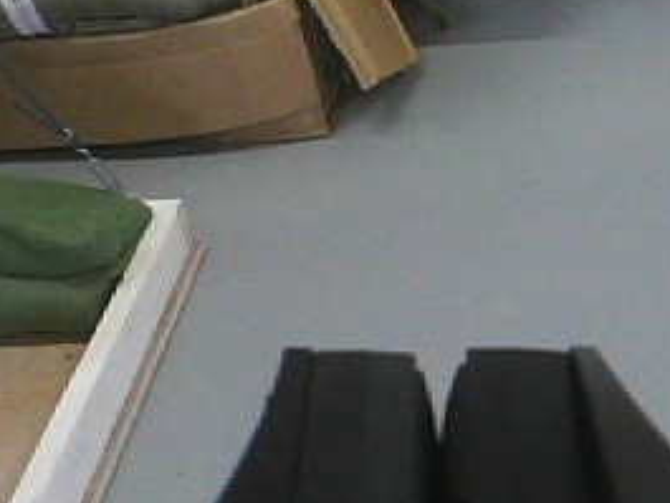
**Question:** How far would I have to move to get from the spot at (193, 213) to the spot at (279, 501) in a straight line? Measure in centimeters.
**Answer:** roughly 182.0 cm

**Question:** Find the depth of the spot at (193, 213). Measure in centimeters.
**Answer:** roughly 191.9 cm

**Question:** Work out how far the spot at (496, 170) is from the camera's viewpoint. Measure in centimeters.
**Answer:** roughly 187.9 cm

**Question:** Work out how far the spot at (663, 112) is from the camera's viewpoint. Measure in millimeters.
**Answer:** roughly 1948 mm

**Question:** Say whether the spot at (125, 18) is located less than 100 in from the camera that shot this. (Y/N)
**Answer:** Y

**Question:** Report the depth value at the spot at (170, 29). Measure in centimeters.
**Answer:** roughly 190.2 cm

